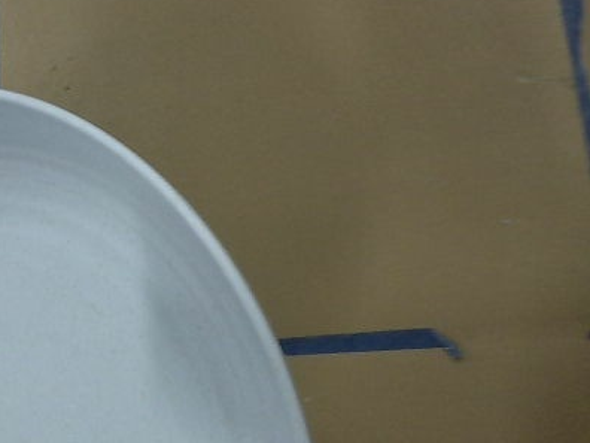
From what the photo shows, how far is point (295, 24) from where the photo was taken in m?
0.39

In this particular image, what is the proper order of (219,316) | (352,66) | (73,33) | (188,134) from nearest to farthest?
(219,316), (352,66), (188,134), (73,33)

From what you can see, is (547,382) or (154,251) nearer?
(154,251)

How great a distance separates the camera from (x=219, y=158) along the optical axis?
1.340 feet

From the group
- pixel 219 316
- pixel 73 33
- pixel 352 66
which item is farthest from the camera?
pixel 73 33

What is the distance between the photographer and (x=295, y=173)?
38.5 centimetres

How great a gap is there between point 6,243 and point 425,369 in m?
0.23

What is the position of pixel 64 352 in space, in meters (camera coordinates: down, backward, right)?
(0.035, -0.182, -0.061)

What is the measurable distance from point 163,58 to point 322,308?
0.19m

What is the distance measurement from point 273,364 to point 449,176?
8.06 inches

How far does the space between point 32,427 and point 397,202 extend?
0.22 metres

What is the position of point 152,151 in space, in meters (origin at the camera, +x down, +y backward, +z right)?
(-0.044, -0.431, -0.090)

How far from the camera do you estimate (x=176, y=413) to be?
6.94 inches

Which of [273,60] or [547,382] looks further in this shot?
[273,60]

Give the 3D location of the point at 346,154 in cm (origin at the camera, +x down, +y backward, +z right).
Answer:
(-3.6, -37.2, 2.8)

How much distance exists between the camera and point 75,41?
0.47m

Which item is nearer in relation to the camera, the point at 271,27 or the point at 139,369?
the point at 139,369

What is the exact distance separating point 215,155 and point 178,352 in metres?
0.24

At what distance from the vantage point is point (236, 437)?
0.566ft

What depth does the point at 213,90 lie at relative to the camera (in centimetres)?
41.2

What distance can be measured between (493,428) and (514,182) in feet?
0.38

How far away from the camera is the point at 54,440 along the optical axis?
18.2cm

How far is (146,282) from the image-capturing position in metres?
0.18
